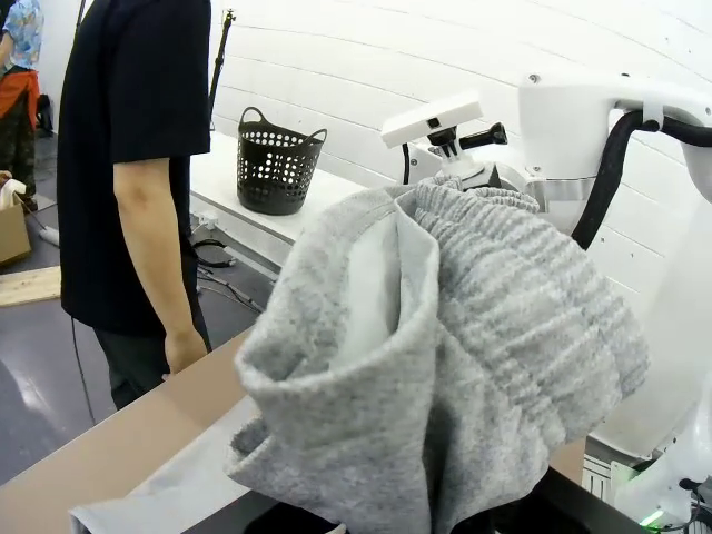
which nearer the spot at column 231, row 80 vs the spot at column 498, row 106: The spot at column 498, row 106
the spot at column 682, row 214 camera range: 1.31 metres
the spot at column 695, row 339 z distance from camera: 1.40 metres
